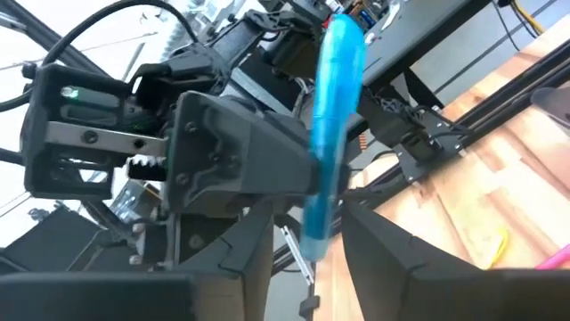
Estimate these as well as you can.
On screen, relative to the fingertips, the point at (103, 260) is lower.
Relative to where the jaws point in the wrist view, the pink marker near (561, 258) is 16 cm down.
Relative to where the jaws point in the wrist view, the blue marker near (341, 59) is 5 cm up.
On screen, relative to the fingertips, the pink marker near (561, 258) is lower.
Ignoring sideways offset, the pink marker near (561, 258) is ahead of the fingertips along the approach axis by 17 cm.
